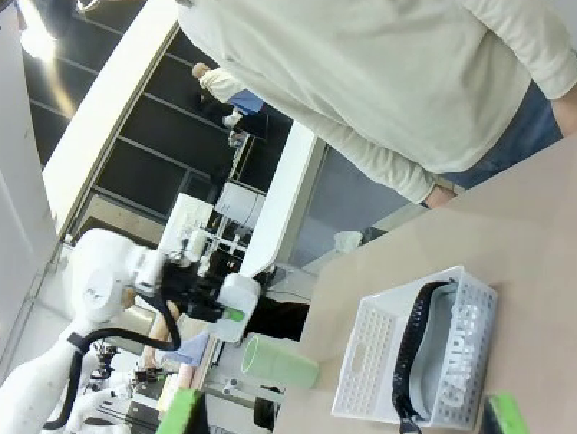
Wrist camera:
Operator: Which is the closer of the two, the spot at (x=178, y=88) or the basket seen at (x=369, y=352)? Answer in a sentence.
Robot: Of the spot at (x=178, y=88) and the basket seen at (x=369, y=352), the one in front from the camera's view is the basket seen at (x=369, y=352).
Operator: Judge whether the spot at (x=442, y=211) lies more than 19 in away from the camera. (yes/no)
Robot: yes
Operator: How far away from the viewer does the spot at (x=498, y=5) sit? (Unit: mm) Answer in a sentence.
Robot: The camera sees the spot at (x=498, y=5) at a depth of 585 mm.
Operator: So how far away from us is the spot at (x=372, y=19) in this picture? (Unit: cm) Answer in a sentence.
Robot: The depth of the spot at (x=372, y=19) is 67 cm.
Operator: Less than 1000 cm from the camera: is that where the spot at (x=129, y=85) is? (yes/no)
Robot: yes
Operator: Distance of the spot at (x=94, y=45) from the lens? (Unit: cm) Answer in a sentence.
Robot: The distance between the lens and the spot at (x=94, y=45) is 468 cm.
